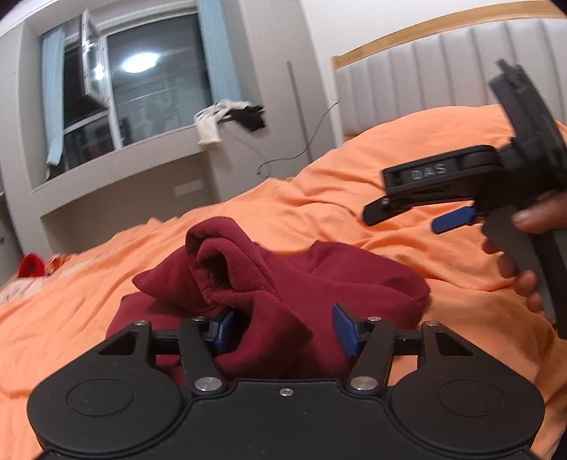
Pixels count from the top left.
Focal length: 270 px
Work out how much farther the point at column 280, row 52 lies from the camera than the point at column 351, row 30 does.
A. 56.9 centimetres B. 31.1 centimetres

B. 31.1 centimetres

The point at column 487, row 71 and the point at column 313, row 233: which one is nearer to the camera?
A. the point at column 487, row 71 B. the point at column 313, row 233

B. the point at column 313, row 233

i need the depth for the point at column 306, row 228
A. 10.2 centimetres B. 20.4 centimetres C. 81.6 centimetres D. 40.8 centimetres

D. 40.8 centimetres

